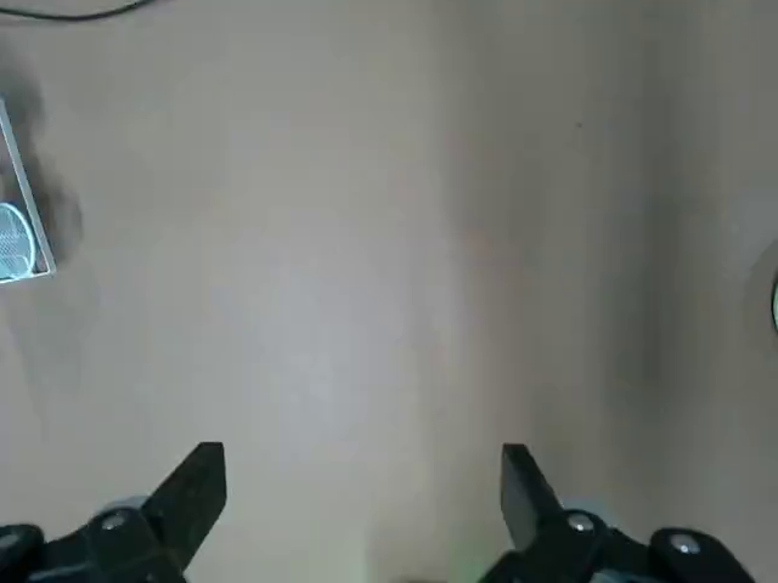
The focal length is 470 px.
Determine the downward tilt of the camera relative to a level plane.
about 81°
